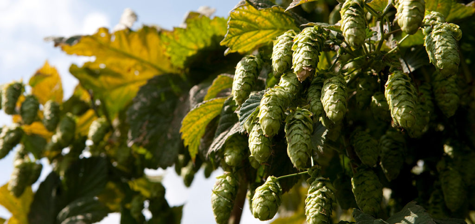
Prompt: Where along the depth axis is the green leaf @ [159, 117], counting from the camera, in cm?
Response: I'd estimate 69 cm.

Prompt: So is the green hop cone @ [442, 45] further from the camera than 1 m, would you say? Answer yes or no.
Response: no

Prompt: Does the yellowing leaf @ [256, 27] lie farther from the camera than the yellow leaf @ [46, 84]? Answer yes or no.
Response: no

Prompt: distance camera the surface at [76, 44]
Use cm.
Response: It's roughly 73 cm from the lens.

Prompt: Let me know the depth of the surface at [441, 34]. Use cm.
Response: 45 cm.

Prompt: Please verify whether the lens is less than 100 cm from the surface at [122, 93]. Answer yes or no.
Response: yes

